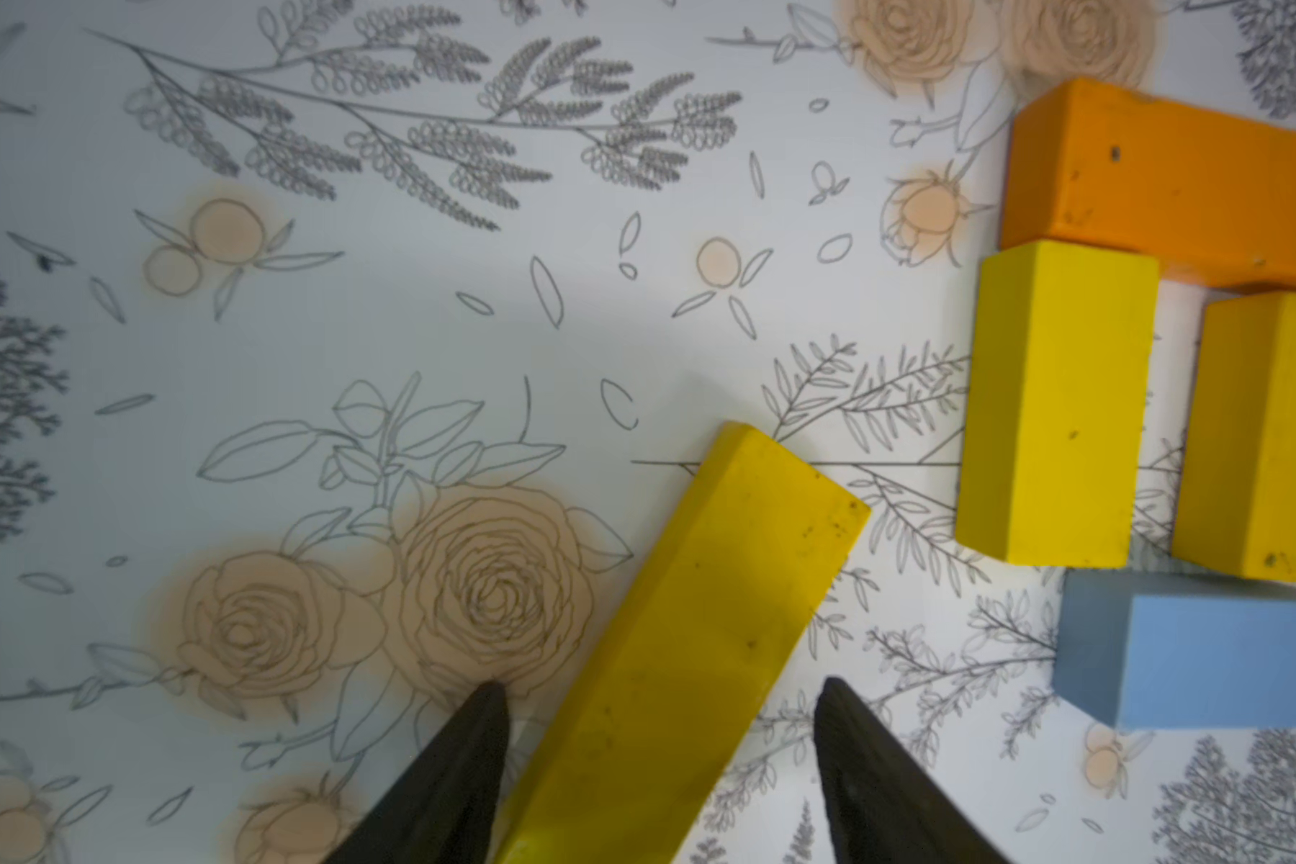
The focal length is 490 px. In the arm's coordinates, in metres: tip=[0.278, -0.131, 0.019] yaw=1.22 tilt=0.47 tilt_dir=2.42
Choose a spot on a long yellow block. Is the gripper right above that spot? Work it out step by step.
Long yellow block: pixel (704, 621)
Going straight down, the gripper lands at: (653, 704)
Gap right in the picture ≈ 0.008 m
Gap up in the picture ≈ 0.018 m
Picture right, in the arm's axes = (cos(yaw), sin(yaw)) = (cos(1.22), sin(1.22)) = (0.344, 0.939)
Picture up, in the arm's axes = (-sin(yaw), cos(yaw)) = (-0.939, 0.344)
Move = gap right × picture right + gap up × picture up = 0.008 × (0.344, 0.939) + 0.018 × (-0.939, 0.344) = (-0.014, 0.014) m
New position = tip + move = (0.278, -0.131) + (-0.014, 0.014) = (0.264, -0.117) m
Distance to move = √((-0.014)² + 0.014²) = 0.01980 m
Lined up (within 0.02 m)? 0.01980 < 0.02, so yes
